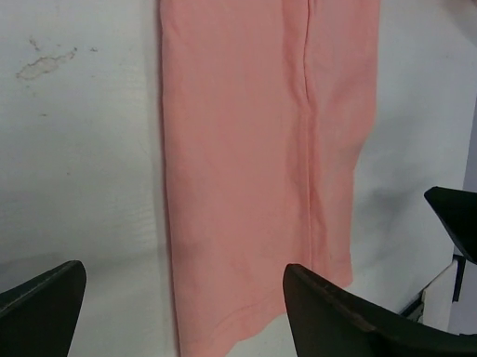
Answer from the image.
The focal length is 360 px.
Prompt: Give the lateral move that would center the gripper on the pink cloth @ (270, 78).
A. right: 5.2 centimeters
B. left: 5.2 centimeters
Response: A

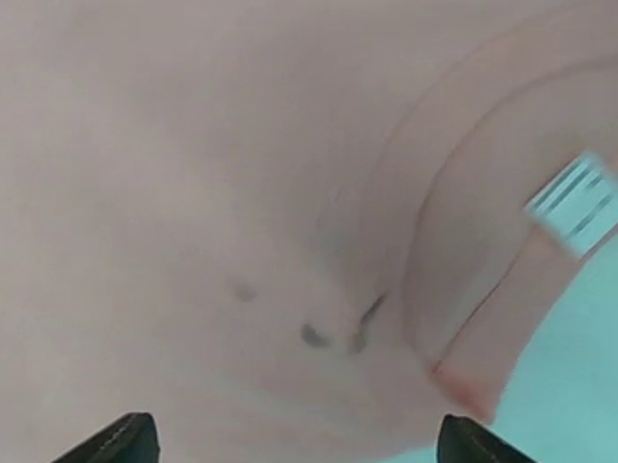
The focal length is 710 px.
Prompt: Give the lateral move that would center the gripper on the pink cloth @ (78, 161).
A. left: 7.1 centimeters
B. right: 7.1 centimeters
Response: A

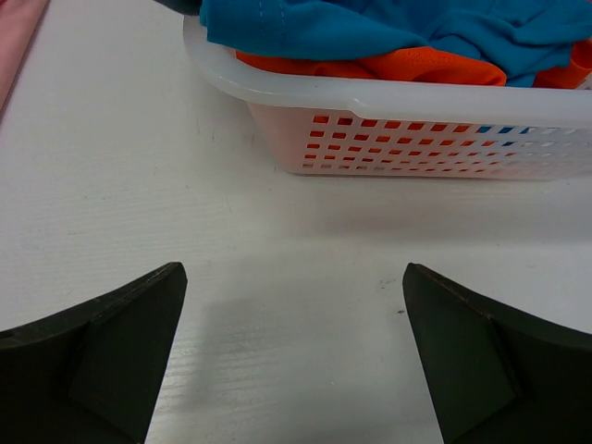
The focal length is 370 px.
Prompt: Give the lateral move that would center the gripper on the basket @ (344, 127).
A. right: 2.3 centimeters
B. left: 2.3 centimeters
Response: A

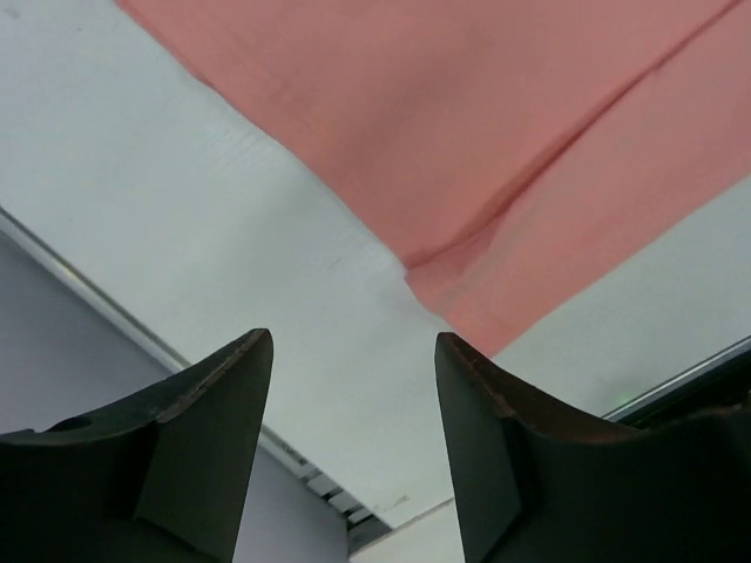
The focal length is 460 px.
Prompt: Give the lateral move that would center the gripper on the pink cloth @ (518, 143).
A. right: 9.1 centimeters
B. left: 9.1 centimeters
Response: A

